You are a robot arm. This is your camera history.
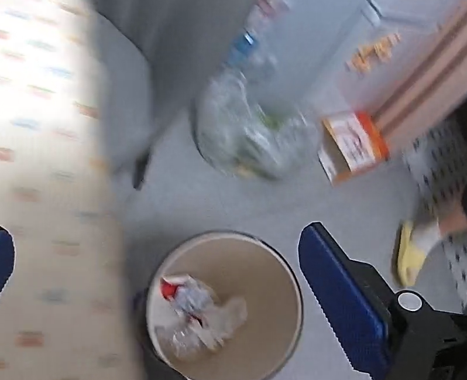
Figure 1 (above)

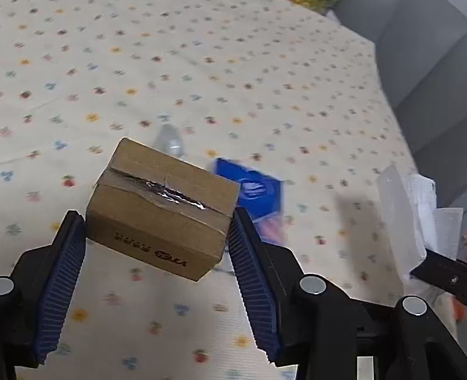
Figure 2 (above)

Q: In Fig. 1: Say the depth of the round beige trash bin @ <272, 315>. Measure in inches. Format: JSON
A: {"value_in": 23.5}
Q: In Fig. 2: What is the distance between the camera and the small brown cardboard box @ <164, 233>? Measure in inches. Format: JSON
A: {"value_in": 4.4}
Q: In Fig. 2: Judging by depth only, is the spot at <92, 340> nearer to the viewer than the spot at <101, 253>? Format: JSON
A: {"value": true}
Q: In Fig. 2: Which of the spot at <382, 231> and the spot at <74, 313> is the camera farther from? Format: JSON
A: {"value": "spot at <382, 231>"}
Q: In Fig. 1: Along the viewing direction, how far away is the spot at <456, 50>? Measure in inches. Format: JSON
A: {"value_in": 38.4}
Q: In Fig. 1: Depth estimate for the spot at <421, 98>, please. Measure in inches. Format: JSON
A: {"value_in": 46.0}
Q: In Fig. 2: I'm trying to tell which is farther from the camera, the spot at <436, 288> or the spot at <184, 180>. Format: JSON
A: {"value": "spot at <436, 288>"}
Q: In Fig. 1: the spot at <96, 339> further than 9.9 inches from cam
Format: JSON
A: {"value": false}
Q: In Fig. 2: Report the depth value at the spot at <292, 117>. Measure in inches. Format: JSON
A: {"value_in": 13.0}
